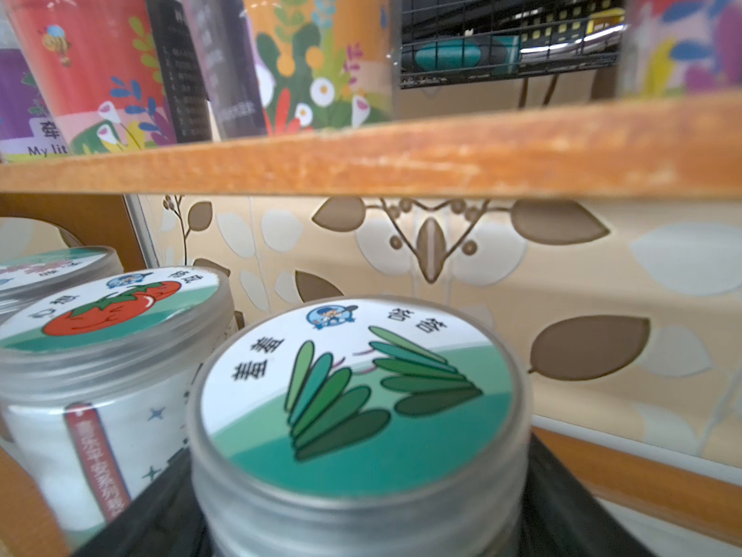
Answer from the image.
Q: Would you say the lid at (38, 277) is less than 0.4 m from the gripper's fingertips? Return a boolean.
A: true
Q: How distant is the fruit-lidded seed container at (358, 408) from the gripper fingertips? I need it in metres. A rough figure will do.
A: 0.03 m
